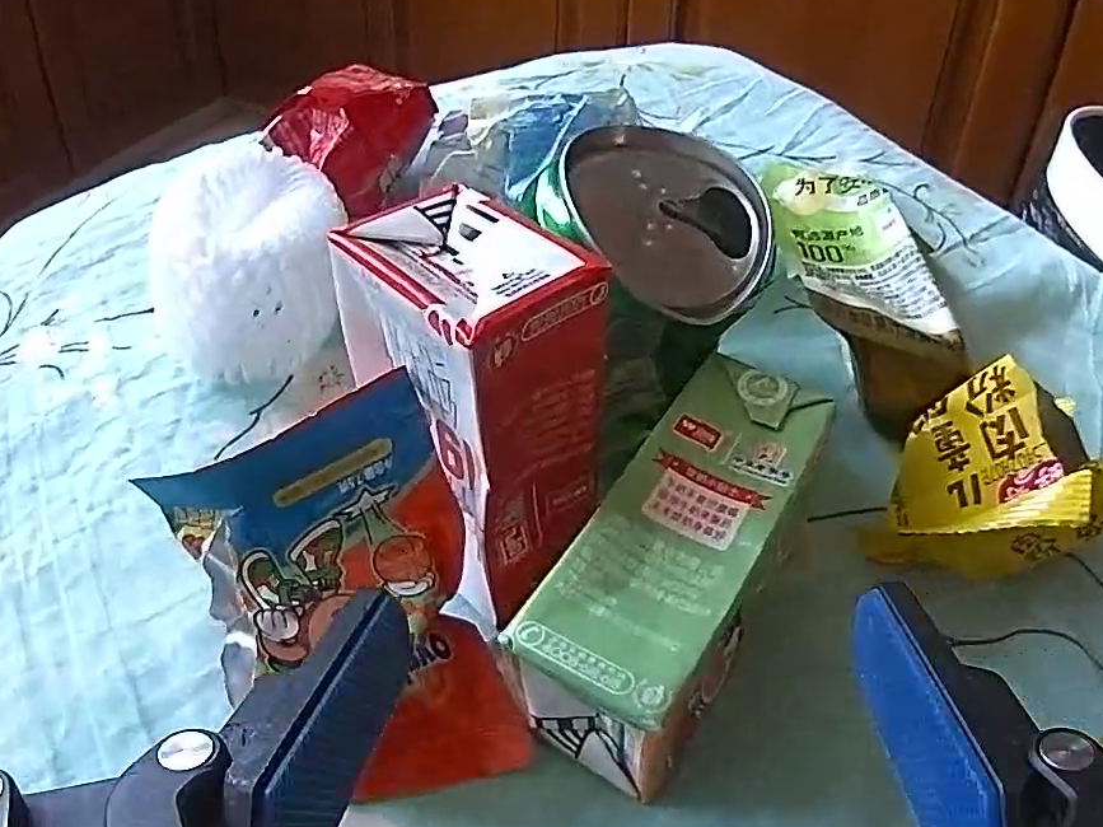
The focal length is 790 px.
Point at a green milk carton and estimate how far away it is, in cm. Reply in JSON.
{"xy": [622, 644], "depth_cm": 12.4}
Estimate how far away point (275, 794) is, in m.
0.069
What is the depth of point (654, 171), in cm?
17.0
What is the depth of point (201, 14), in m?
1.165
